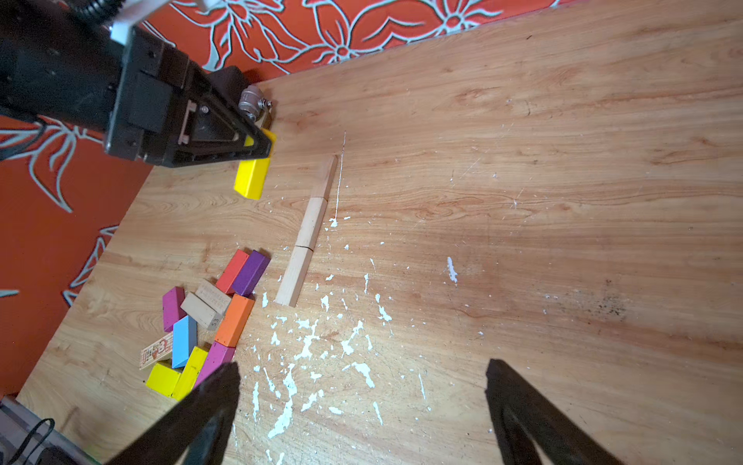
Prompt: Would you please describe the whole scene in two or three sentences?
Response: A wooden-looking tabletop with pale, worn patches holds a cluster of colourful rectangular blocks on the left and a line of plain wooden blocks nearby. A black robot gripper at the upper left is at a yellow block, and two dark, blurry fingers show at the bottom edge. Beyond the table is a red surface with a white floral pattern.

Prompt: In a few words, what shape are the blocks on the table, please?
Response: Rectangular, like small bricks

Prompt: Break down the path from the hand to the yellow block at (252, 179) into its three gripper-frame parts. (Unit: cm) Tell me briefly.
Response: The yellow block at (252, 179) is 12.1 cm left, 0.7 cm up and 20.4 cm forward.

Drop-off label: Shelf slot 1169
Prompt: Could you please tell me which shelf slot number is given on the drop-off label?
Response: The label gives shelf slot 1169.

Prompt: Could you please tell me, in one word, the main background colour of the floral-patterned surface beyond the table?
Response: Red

